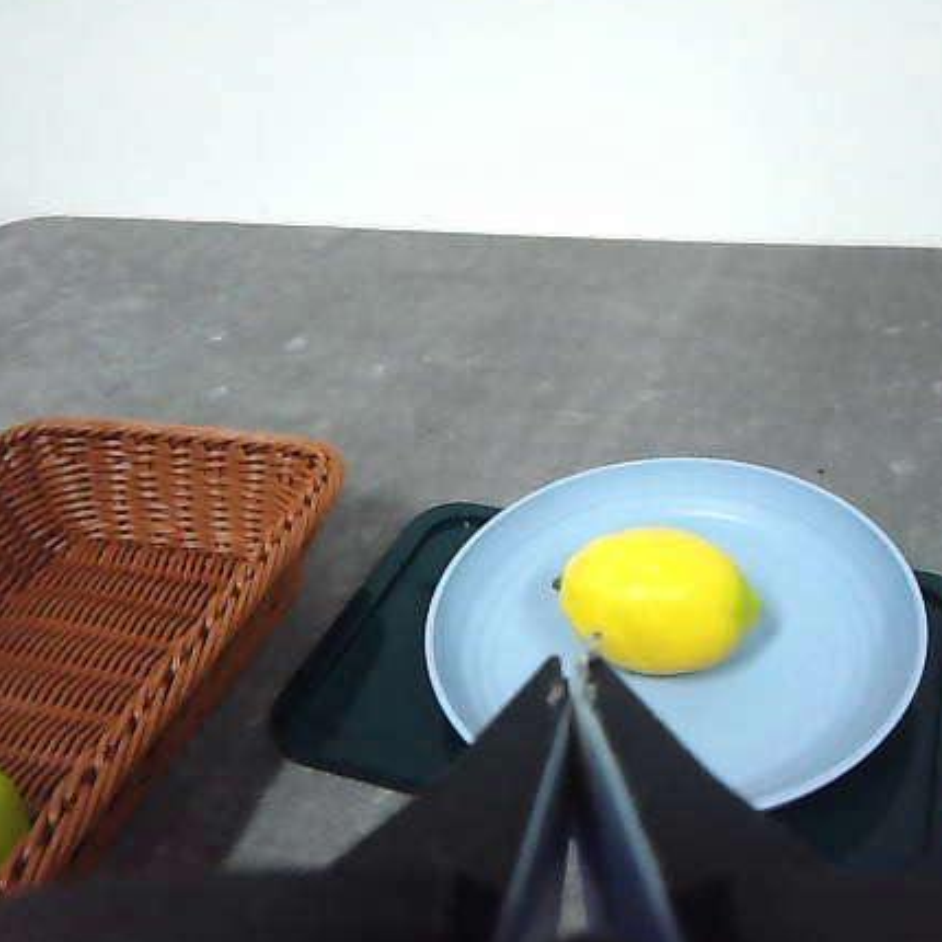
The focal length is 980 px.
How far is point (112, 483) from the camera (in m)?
0.490
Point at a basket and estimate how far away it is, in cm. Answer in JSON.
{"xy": [79, 583], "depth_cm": 47.7}
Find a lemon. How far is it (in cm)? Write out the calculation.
Location: (658, 599)
Endpoints: (596, 537), (720, 661)
Apparent size = sqrt((720 - 596)^2 + (661 - 537)^2) = 175 px
True size ≈ 6.7 cm
Distance from the camera = focal length * true size / apparent size = 980 * 6.7 / 175 = 37.5 cm
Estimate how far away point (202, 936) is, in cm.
5.3
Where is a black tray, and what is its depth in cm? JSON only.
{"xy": [358, 713], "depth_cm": 40.0}
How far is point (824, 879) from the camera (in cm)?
5.8
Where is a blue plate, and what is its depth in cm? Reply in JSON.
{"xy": [824, 671], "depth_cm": 38.6}
